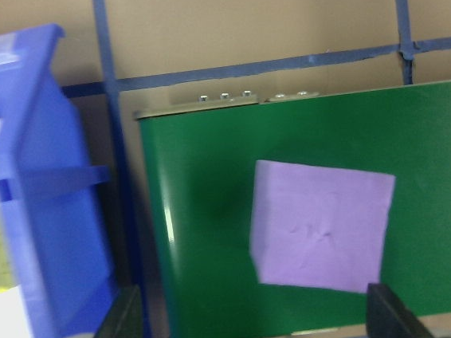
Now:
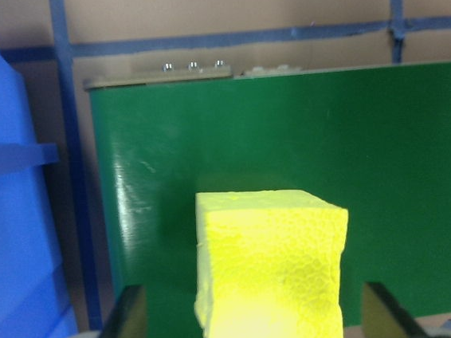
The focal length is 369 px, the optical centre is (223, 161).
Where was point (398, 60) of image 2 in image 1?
[410, 80]
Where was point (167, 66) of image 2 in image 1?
[203, 97]
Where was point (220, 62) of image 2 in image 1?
[247, 92]
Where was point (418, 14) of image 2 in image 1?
[425, 37]
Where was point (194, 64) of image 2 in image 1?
[225, 94]
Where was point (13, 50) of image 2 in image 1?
[68, 87]
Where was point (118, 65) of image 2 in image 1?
[158, 96]
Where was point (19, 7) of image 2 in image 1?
[73, 51]
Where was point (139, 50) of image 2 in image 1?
[175, 82]
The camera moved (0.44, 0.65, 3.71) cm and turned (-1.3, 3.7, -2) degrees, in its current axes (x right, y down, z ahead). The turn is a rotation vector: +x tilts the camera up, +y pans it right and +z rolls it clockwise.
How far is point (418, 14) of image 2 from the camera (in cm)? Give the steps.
In image 1: (425, 37)
Lens distortion: small
Without the rotation = (425, 37) rotated by (1.3, -3.7, 2) degrees = (401, 38)
Disparity in y = 38 - 14 = 24 px
Pixels from centre = 38 - 161 = -123 px
Depth = (focal length * move down - pixels from centre * move ahead) / disparity = (369 * 0.65 - (-123) * 3.71) / 24 = (239.85 - (-456.33)) / 24 = 696.18 / 24 = 29.0 cm
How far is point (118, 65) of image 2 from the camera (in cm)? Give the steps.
In image 1: (158, 96)
Lens distortion: small
Without the rotation = (158, 96) rotated by (1.3, -3.7, 2) degrees = (135, 84)
Disparity in y = 84 - 65 = 19 px
Pixels from centre = 84 - 161 = -77 px
Depth = (focal length * move down - pixels from centre * move ahead) / disparity = (369 * 0.65 - (-77) * 3.71) / 19 = (239.85 - (-285.67)) / 19 = 525.52 / 19 = 27.7 cm
